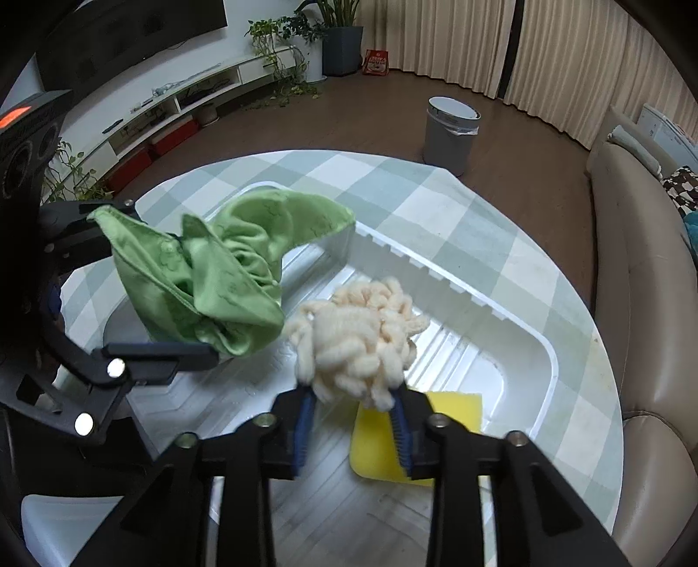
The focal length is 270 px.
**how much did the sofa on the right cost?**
can't tell from a photo.

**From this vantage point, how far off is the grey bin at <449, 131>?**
765 millimeters

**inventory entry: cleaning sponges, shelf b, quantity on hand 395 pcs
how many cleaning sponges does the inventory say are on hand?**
the inventory lists 395 pcs on hand.

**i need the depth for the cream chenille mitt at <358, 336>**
101 millimeters

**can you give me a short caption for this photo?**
robot grippers hold up soft items above a white tray on a round table in a living room.

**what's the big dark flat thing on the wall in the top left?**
it looks like a wall-mounted tv.

